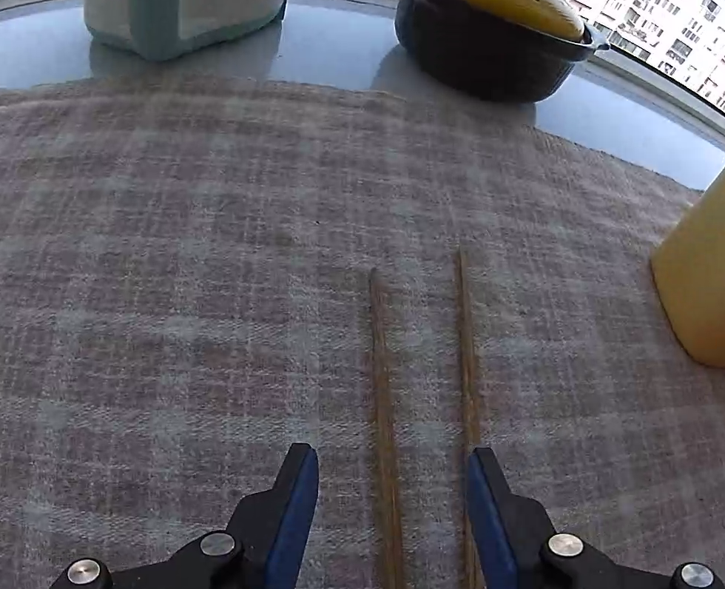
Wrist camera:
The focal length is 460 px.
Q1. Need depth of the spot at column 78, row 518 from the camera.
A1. Approximately 12.1 centimetres.

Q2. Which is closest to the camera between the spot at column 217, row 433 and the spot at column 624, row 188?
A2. The spot at column 217, row 433.

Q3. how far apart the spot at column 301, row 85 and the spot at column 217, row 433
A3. Approximately 22.6 centimetres.

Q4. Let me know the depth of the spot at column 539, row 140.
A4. Approximately 31.0 centimetres.

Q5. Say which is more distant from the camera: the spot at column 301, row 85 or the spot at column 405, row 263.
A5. The spot at column 301, row 85.

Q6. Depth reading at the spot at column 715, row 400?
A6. Approximately 21.7 centimetres.

